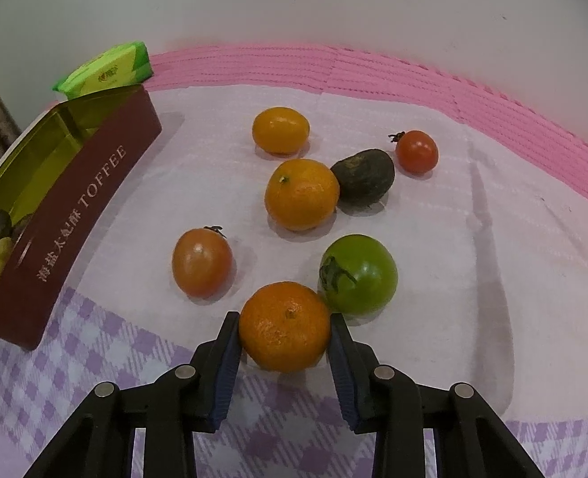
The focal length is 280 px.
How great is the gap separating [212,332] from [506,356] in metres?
0.156

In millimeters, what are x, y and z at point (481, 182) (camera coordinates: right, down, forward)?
(144, -44, 173)

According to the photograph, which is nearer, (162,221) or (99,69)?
(162,221)

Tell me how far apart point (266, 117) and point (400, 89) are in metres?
0.173

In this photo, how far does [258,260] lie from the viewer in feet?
0.493

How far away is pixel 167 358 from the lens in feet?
0.392

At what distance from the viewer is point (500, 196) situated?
0.541 feet

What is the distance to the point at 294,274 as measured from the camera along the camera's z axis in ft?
0.477

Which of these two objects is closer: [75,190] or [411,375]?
[411,375]

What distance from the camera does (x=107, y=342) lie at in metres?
0.122

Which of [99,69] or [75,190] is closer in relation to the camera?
[75,190]

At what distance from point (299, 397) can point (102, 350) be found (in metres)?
0.112

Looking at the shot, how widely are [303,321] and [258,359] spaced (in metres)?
0.025

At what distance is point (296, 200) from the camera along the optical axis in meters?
0.136

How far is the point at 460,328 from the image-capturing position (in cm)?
12.3

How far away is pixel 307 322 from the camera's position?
10.3cm

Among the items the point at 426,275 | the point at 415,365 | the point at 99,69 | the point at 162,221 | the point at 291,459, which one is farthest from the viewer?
the point at 99,69

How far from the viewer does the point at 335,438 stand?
0.100 m

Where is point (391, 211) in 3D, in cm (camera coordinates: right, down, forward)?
(6.1, -1.8, 16.6)

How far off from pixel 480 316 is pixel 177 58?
0.493m

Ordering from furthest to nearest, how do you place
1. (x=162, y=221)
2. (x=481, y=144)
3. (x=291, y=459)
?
(x=481, y=144) > (x=162, y=221) > (x=291, y=459)

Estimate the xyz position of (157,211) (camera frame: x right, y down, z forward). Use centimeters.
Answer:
(-9.3, -2.0, 17.2)

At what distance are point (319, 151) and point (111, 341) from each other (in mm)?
188
